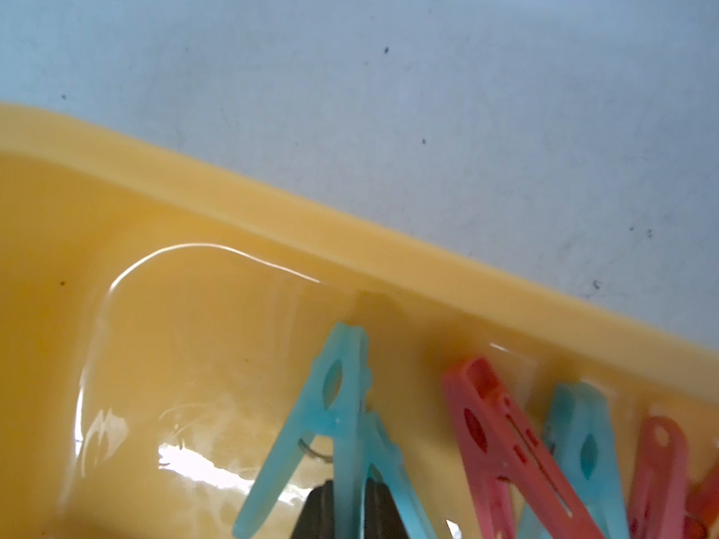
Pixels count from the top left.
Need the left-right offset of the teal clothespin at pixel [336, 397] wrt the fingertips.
0.5 centimetres to the left
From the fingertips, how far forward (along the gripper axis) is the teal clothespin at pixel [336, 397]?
approximately 1.9 centimetres
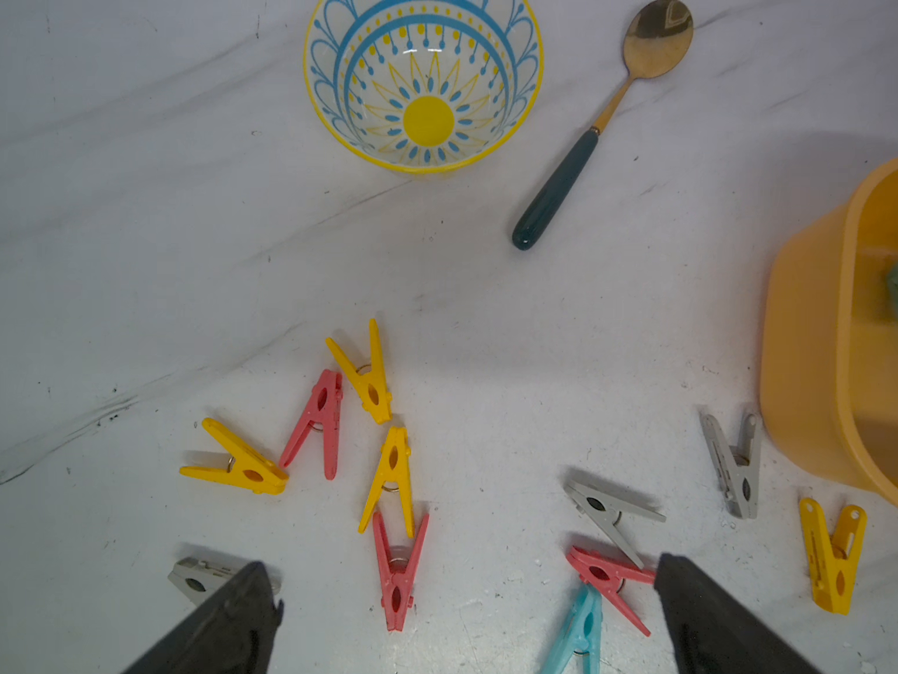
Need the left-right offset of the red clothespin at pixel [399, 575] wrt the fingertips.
2.7 centimetres to the left
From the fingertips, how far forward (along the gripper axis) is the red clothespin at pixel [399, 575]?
approximately 7.2 centimetres
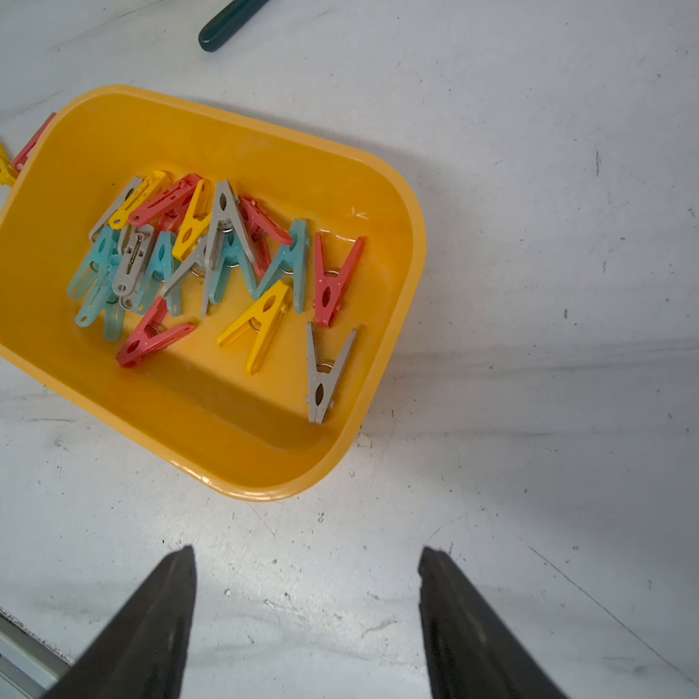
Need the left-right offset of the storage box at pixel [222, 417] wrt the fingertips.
5.7 centimetres to the left
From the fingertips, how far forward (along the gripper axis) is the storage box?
approximately 14.2 centimetres
